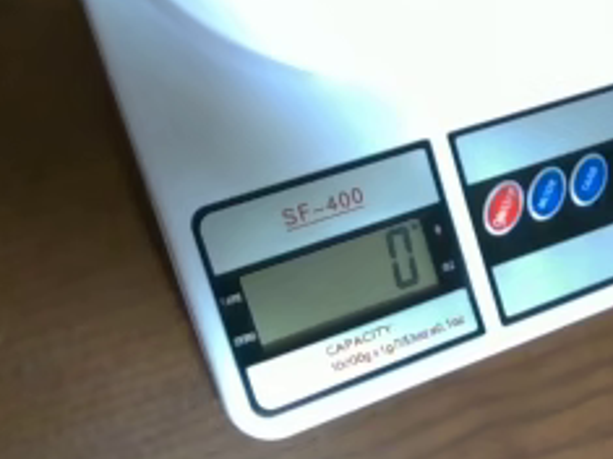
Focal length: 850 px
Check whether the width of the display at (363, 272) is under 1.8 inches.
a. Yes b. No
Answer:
a
